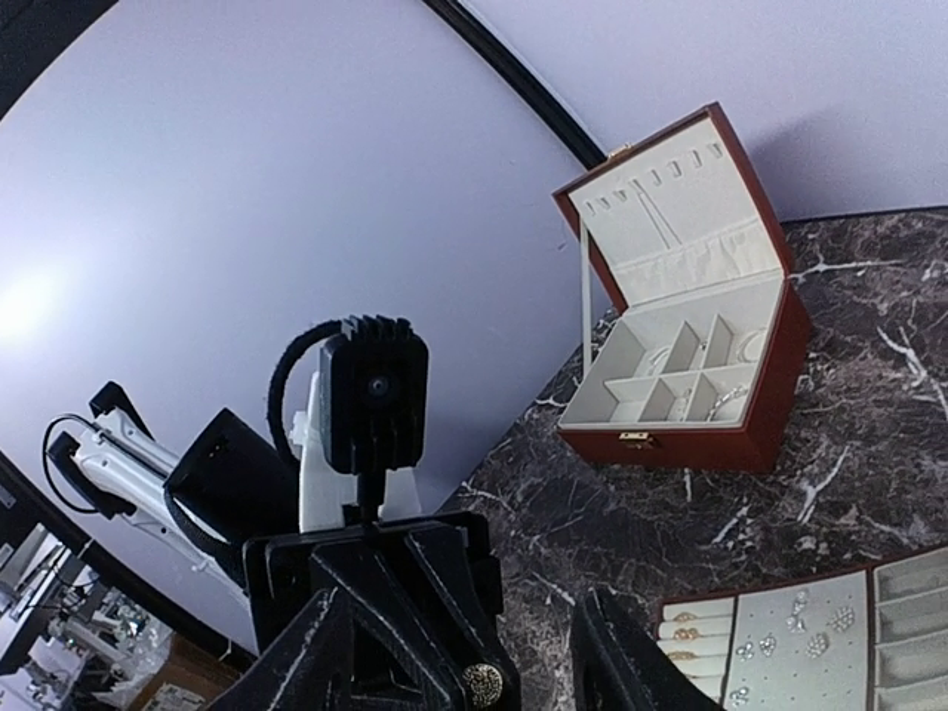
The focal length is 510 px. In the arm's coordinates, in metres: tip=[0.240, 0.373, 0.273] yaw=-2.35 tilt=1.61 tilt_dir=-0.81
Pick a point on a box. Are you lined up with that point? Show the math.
Box: pixel (689, 385)
Spot straight below the gripper: below the picture
Error right in the picture ~ 0.082 m
Error up in the picture ~ 0.355 m
Picture right, in the arm's axes = (cos(yaw), sin(yaw)) = (cos(-2.35), sin(-2.35)) = (-0.703, -0.711)
Picture up, in the arm's axes = (-sin(yaw), cos(yaw)) = (0.711, -0.703)
Move = error right * picture right + error up * picture up = 0.082 * (-0.703, -0.711) + 0.355 * (0.711, -0.703) = (0.195, -0.308) m
Goal = tip + move = (0.240, 0.373) + (0.195, -0.308) = (0.435, 0.065) m
Length of the move = sqrt(0.195**2 + (-0.308)**2) = 0.365 m
Lined up (within 0.02 m)? 0.365 >= 0.02, so no
